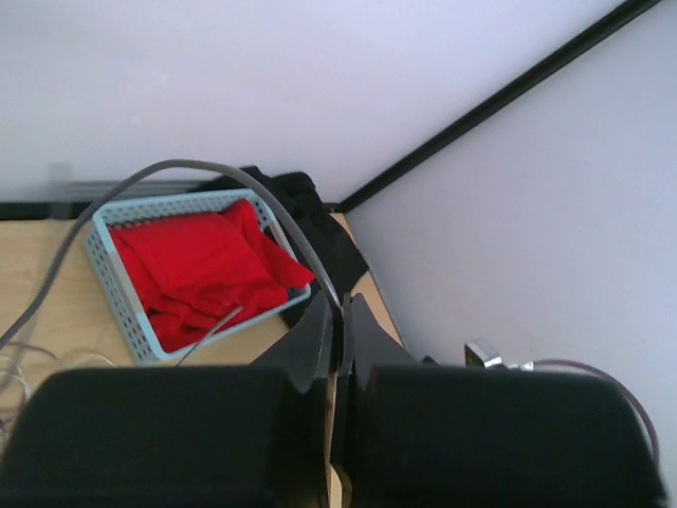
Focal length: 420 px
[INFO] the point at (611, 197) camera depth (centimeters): 77.9
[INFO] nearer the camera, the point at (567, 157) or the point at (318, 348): point at (318, 348)
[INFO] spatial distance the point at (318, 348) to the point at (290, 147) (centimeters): 66.7
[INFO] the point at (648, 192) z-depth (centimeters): 74.6
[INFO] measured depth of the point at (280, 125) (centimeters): 63.6
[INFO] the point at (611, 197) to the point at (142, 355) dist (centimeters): 84.2
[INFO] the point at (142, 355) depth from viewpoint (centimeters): 51.4
